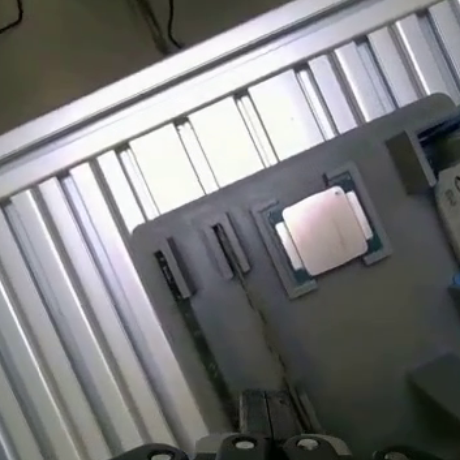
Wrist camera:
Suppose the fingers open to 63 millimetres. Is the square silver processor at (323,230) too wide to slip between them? No
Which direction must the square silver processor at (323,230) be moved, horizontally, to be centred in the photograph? Left
